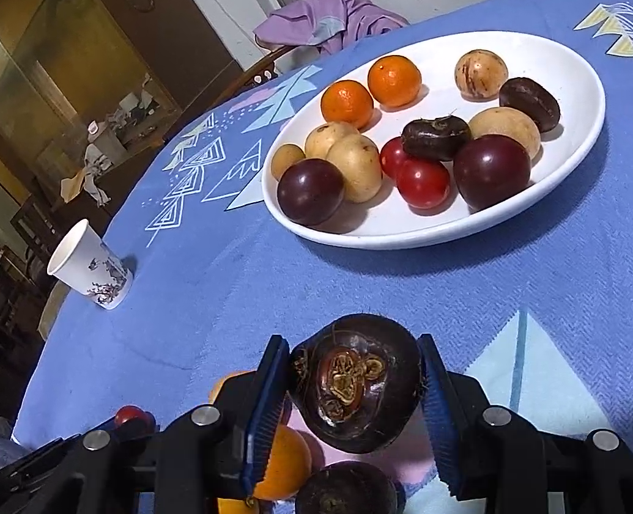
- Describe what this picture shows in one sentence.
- A black two-fingered gripper holds a dark, round item above a table with a blue patterned cloth, where a white oval plate of assorted fruits and vegetables and a paper cup also sit.
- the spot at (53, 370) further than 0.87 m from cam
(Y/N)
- N
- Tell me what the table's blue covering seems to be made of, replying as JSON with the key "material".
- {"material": "fabric"}
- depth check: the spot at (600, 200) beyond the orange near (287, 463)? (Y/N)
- Y
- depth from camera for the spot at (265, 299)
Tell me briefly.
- It's 0.252 m away.
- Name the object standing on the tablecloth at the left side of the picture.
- A white paper cup
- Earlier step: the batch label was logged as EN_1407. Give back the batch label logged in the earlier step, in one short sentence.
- The batch label was logged as EN_1407.
